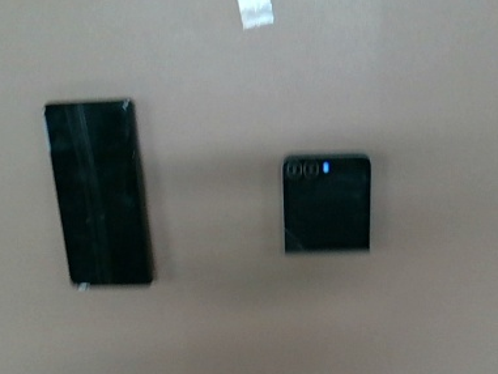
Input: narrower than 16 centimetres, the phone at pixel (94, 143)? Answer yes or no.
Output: yes
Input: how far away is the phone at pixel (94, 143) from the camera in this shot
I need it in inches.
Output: ~15.8 inches
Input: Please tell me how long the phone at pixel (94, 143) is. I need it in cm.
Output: ~15.3 centimetres
